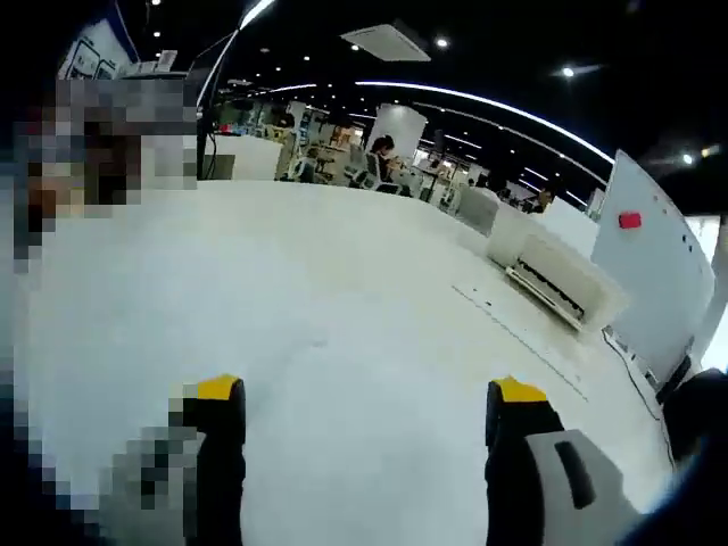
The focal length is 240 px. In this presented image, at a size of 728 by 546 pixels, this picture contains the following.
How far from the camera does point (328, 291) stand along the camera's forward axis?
218mm

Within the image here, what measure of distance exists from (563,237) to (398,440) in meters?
0.82

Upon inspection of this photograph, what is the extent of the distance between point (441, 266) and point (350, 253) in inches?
6.21

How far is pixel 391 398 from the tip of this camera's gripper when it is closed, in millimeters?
28

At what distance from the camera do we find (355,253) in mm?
307

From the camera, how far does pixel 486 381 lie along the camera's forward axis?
0.18 m

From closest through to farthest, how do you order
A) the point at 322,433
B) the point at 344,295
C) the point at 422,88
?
1. the point at 322,433
2. the point at 344,295
3. the point at 422,88

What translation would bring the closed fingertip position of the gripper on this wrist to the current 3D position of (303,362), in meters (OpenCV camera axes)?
(-0.051, 0.000, 0.016)

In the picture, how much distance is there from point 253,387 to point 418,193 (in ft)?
11.62

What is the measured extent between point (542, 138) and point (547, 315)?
5.26m

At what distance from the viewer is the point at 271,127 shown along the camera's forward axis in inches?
76.24

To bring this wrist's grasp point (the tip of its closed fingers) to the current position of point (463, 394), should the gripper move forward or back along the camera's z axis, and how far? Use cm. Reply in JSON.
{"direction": "forward", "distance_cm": 3.2}

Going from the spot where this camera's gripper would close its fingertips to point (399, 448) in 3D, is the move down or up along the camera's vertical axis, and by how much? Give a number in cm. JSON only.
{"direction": "down", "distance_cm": 4.3}

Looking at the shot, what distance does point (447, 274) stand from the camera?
352mm

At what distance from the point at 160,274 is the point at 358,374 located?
0.18m

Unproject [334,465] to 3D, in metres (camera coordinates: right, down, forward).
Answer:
(-0.015, 0.095, 0.092)

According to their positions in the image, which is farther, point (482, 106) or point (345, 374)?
point (482, 106)

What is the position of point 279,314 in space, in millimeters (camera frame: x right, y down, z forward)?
(-65, 29, 172)

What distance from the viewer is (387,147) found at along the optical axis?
268.5 centimetres

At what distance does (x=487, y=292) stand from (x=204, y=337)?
376mm

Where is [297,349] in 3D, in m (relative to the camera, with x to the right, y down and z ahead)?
(-0.045, 0.049, 0.150)

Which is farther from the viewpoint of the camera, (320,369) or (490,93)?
(490,93)

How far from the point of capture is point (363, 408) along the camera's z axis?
0.13m

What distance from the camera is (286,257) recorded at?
24.3 centimetres

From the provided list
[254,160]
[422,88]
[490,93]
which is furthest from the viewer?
[422,88]

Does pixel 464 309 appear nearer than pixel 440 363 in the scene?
No

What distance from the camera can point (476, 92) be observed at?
2819 mm
